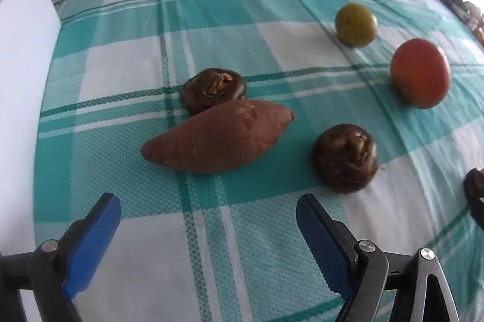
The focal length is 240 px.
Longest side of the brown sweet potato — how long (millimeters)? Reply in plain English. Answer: 78 millimetres, roughly.
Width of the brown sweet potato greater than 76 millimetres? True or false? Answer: False.
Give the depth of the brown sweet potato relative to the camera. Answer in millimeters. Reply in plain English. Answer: Close to 126 millimetres.
